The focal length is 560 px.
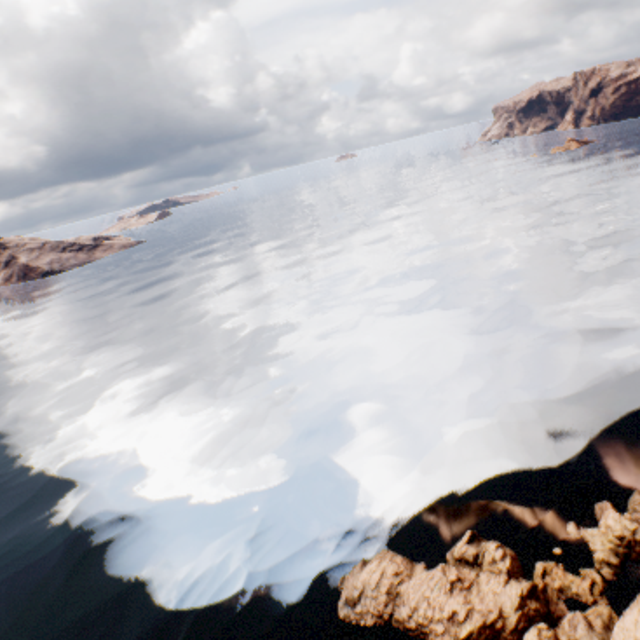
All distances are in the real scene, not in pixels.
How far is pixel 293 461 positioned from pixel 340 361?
9.96m

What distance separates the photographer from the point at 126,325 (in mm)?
60685

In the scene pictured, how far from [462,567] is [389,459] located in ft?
24.0

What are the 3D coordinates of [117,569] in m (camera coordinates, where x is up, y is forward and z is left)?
(-8.72, 22.83, 7.05)

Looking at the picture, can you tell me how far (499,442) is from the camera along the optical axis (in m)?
22.2

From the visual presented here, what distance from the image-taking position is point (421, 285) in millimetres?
44914

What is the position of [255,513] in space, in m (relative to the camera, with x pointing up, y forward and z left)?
(-7.17, 23.16, 2.26)

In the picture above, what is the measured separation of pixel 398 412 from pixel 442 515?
7723mm

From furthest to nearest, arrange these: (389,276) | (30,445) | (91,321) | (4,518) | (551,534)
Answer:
(91,321) > (389,276) > (30,445) > (4,518) > (551,534)

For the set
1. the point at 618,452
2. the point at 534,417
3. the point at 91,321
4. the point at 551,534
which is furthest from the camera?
the point at 91,321

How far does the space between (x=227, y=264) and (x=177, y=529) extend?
2315 inches

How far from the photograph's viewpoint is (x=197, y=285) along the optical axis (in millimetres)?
71025

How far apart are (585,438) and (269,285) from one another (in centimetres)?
4296

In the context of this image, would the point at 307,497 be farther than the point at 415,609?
Yes

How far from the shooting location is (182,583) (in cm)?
2093

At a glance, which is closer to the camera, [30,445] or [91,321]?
[30,445]

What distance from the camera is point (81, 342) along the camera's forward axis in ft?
193

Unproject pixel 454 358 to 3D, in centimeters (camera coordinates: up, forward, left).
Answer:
(-199, 3052, -747)

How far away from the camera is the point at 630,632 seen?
477 inches

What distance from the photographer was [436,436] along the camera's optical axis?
24001 mm

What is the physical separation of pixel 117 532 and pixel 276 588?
8.89 m

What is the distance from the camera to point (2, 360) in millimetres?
61003

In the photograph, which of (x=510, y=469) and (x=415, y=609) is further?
(x=510, y=469)
